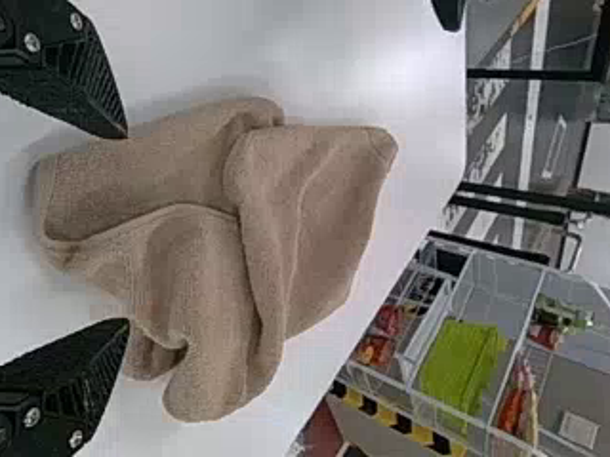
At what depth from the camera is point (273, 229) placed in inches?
15.00

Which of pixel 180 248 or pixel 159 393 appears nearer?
pixel 180 248

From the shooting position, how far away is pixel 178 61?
29.4cm

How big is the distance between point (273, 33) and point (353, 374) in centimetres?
154.7

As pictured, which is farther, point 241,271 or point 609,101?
point 609,101

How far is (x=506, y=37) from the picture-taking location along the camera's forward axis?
394.8cm

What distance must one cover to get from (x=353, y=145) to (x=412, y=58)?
20.5 centimetres

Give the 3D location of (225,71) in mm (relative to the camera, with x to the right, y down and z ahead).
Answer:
(-64, -127, 330)

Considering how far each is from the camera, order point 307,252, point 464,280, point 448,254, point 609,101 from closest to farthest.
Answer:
point 307,252
point 464,280
point 448,254
point 609,101

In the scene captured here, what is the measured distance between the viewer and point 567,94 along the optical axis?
706.5 cm

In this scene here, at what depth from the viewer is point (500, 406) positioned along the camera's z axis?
1.38m

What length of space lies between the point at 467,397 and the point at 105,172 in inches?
58.39

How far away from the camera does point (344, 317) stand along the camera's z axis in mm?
602

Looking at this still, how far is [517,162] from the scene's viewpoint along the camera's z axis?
5.34m

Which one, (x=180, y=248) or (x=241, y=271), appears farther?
(x=241, y=271)

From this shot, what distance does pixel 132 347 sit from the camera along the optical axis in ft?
1.00

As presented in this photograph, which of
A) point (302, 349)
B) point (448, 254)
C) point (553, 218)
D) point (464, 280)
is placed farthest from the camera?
point (448, 254)

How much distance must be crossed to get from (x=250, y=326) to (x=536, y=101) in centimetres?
613.3

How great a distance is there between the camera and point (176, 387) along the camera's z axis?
285 millimetres

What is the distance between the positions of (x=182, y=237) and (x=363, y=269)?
1.197 ft

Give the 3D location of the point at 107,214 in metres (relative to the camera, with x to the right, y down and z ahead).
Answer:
(-0.132, -0.010, 0.270)

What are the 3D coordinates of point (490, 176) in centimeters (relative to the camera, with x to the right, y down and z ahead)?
(193.3, -54.9, 439.6)

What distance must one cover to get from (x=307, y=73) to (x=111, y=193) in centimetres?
23.5
